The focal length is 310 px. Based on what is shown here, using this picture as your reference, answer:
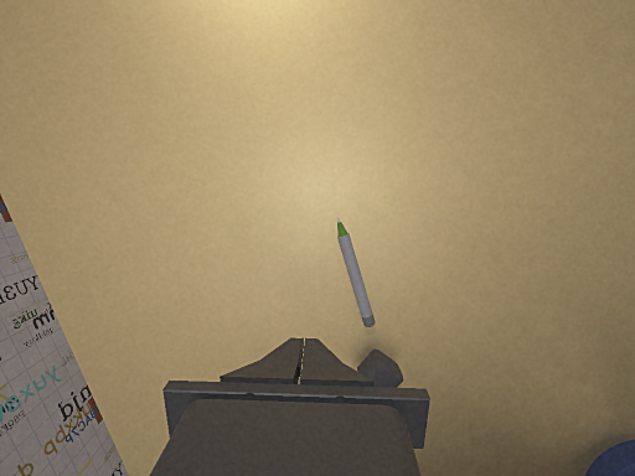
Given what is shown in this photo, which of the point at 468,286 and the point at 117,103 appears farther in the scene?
the point at 468,286

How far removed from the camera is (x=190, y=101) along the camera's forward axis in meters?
0.219

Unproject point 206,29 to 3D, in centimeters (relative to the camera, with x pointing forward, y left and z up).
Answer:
(21.0, 7.5, 14.2)

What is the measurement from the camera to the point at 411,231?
0.786 ft

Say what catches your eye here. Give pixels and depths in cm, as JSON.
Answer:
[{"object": "plug", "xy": [381, 370], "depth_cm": 23.5}, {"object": "pen", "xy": [355, 275], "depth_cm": 23.6}]

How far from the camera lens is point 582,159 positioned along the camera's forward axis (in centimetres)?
23.1

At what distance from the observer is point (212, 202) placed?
0.764ft

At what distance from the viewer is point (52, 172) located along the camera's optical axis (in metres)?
0.227

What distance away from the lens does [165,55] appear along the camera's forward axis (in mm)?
213

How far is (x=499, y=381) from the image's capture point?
0.267 metres

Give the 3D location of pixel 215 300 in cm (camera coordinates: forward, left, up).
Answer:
(24.9, 8.2, -5.0)

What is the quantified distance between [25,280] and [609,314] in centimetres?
76.1

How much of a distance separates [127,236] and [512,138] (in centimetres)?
29.8

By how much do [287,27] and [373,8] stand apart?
6.0 cm

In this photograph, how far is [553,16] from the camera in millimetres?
211

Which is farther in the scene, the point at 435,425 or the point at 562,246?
the point at 435,425

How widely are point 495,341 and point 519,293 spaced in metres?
0.045

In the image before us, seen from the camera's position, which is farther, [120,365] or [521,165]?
[120,365]
